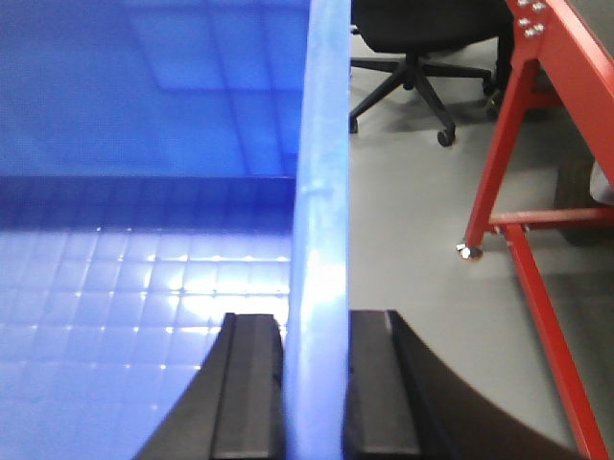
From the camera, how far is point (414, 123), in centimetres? about 167.0 cm
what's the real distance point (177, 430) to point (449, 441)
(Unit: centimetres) about 3.9 cm
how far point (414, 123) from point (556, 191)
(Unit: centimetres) about 51.2 cm
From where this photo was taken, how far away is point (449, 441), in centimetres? about 6.3 cm
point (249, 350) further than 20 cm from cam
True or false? false
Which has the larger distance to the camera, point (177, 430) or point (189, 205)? point (189, 205)
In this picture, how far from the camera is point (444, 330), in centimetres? about 117.7 cm
